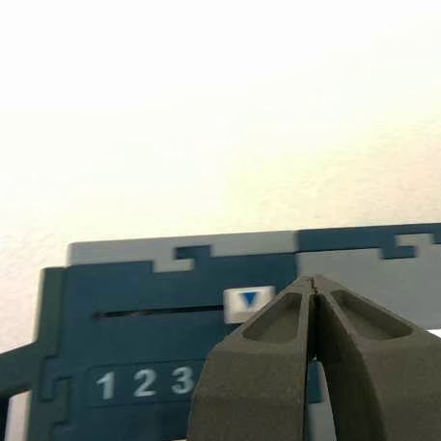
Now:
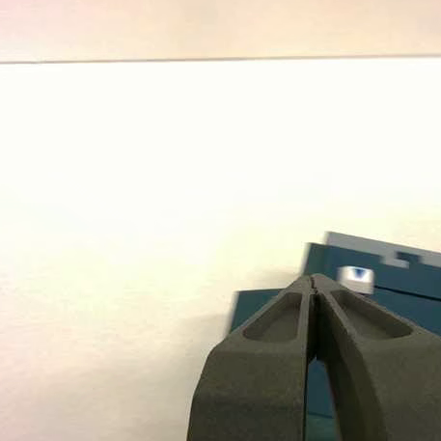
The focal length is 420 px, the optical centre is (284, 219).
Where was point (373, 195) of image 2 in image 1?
[200, 147]
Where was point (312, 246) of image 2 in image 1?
[47, 273]
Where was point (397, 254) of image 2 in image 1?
[176, 251]
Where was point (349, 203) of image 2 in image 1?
[169, 165]
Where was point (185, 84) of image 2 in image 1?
out of view
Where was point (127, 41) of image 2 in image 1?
out of view
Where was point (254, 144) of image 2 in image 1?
[30, 115]
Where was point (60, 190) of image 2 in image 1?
out of view
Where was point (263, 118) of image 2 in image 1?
[39, 75]
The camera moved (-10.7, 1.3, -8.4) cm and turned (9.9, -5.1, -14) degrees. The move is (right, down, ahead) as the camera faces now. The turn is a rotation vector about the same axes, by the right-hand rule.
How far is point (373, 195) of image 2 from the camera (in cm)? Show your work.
Match in image 1: (200, 147)
Lens distortion: small
Corrected for the turn = (200, 147) rotated by (-9.9, 5.1, 14) degrees = (250, 207)
Disparity in x = 250 − 373 = -123 px
Pixels from centre = 250 − 284 = -34 px
Depth = (focal length × move right − pixels from centre × move ahead) / disparity = (420 × (-10.7) − (-34) × (-8.4)) / (-123) = (-4494 − 285.6) / (-123) = -4779.6 / (-123) = 38.9 cm
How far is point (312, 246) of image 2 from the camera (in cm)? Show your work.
Match in image 1: (47, 273)
Lens distortion: small
Corrected for the turn = (47, 273) rotated by (-9.9, 5.1, 14) degrees = (74, 290)
Disparity in x = 74 − 312 = -238 px
Pixels from centre = 74 − 284 = -210 px
Depth = (focal length × move right − pixels from centre × move ahead) / disparity = (420 × (-10.7) − (-210) × (-8.4)) / (-238) = (-4494 − 1764) / (-238) = -6258 / (-238) = 26.3 cm
